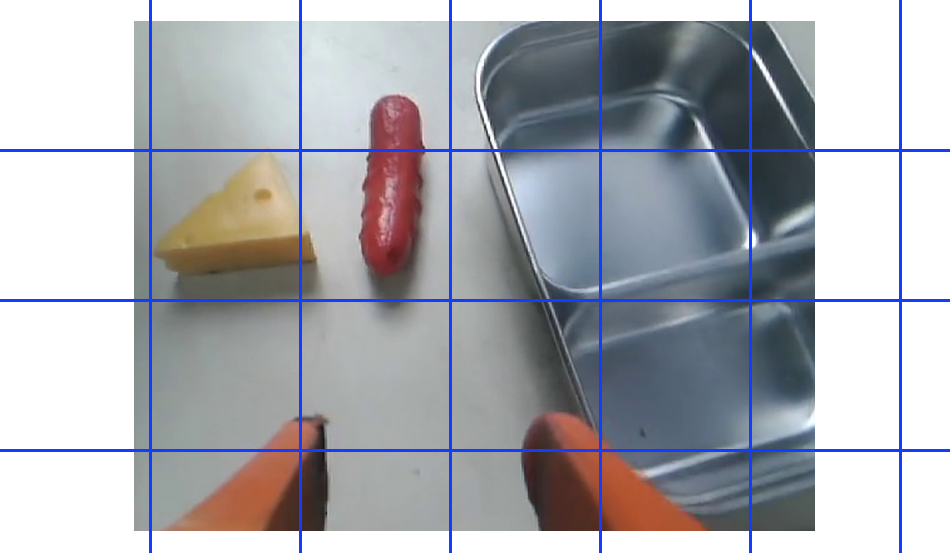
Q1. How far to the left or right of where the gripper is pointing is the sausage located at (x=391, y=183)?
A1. Left by 0.8 in.

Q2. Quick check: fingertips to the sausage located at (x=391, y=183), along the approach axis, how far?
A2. 7.9 in.

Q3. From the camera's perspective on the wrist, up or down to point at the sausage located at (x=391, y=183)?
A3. Up.

